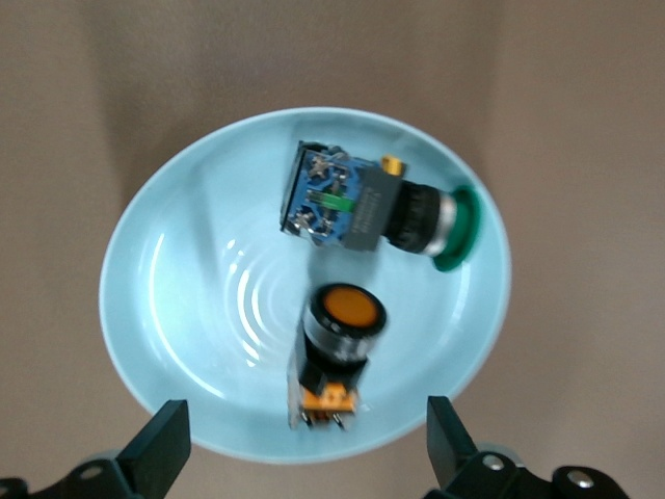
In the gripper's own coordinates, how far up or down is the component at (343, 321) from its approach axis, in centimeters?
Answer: up 3 cm
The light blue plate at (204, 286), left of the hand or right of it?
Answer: left
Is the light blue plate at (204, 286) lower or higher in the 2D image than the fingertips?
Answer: higher
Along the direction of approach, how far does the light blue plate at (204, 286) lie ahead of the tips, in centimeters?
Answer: 3 cm
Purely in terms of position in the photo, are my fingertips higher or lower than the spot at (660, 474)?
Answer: higher
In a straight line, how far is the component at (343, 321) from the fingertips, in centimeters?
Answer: 4 cm
